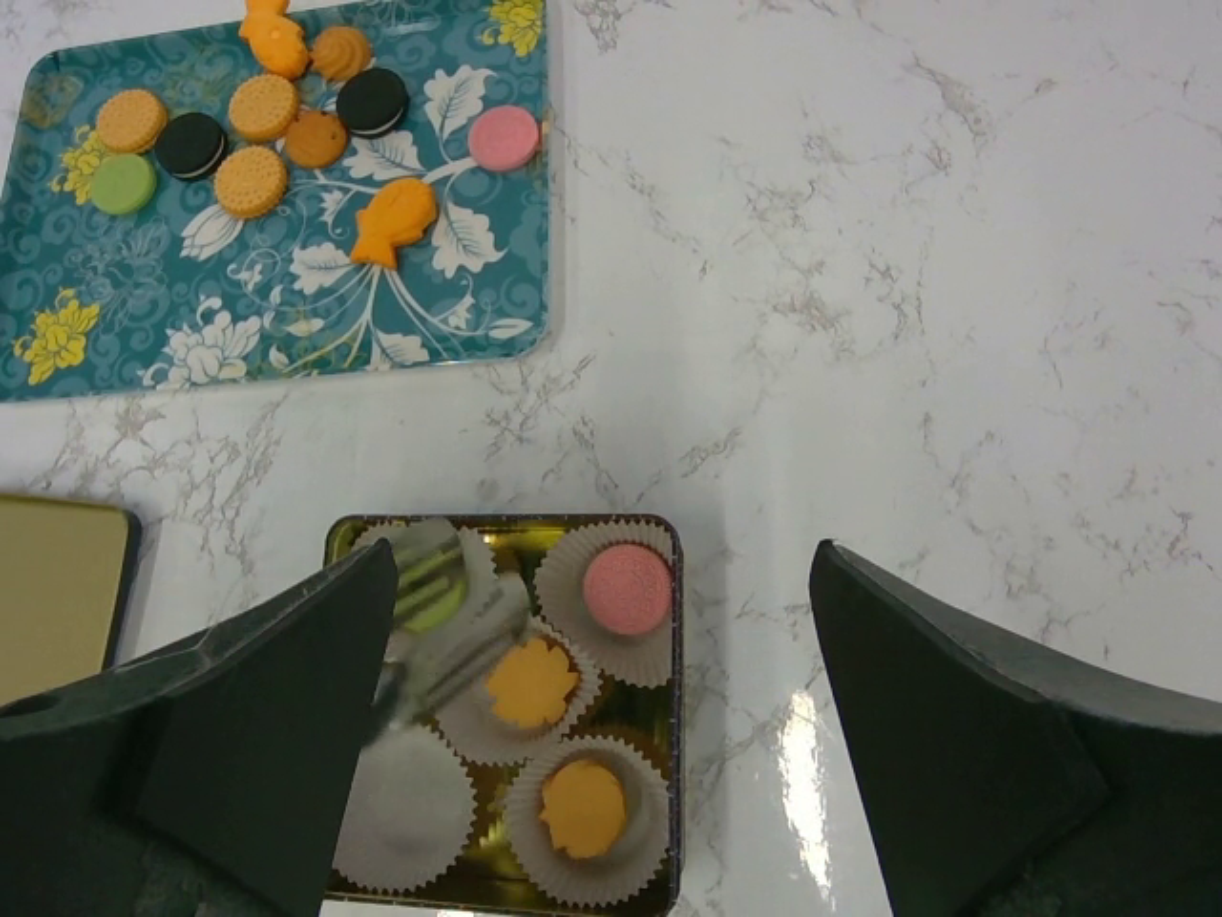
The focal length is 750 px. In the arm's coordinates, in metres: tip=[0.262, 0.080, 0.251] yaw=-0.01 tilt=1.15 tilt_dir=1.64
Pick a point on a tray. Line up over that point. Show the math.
Tray: pixel (180, 295)
Spot straight below the gripper: (674, 626)
Gap right in the picture ≈ -0.308 m
Gap up in the picture ≈ 0.211 m
Picture right, in the arm's axes = (cos(yaw), sin(yaw)) = (cos(-0.01), sin(-0.01)) = (1.000, -0.010)
Picture up, in the arm's axes = (-sin(yaw), cos(yaw)) = (0.010, 1.000)
Move = gap right · picture right + gap up · picture up = -0.308 · (1.000, -0.010) + 0.211 · (0.010, 1.000) = (-0.306, 0.214) m
New position = tip + move = (0.262, 0.080) + (-0.306, 0.214) = (-0.044, 0.294) m
Length of the move = √((-0.306)² + 0.214²) = 0.373 m
Lined up before the move (within 0.02 m)? 0.373 ≥ 0.02, so no
